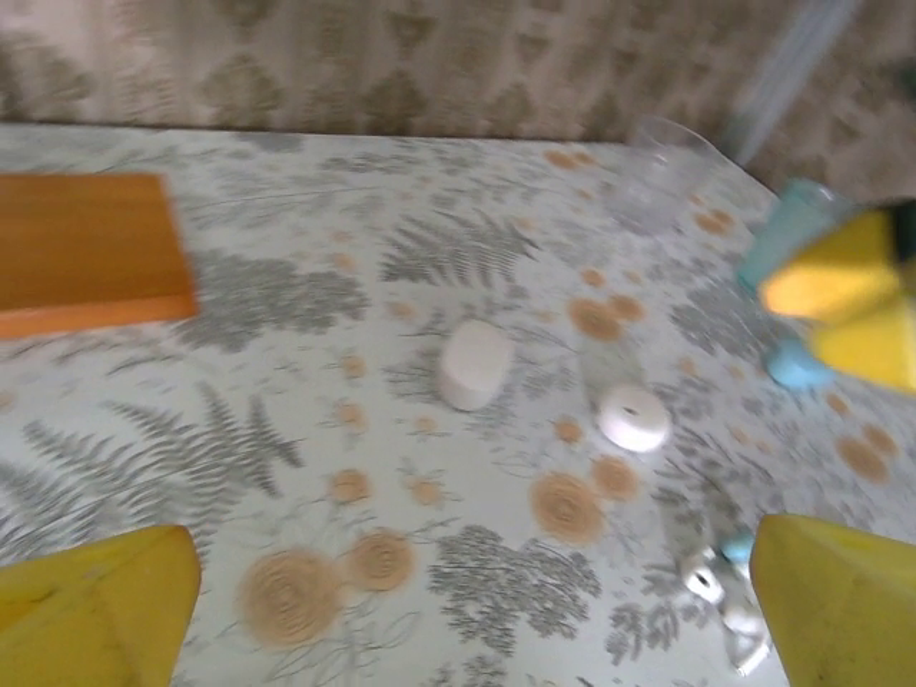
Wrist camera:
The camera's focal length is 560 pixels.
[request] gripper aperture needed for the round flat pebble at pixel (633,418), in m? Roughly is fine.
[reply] 0.05 m
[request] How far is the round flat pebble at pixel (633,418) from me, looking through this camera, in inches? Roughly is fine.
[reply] 13 in
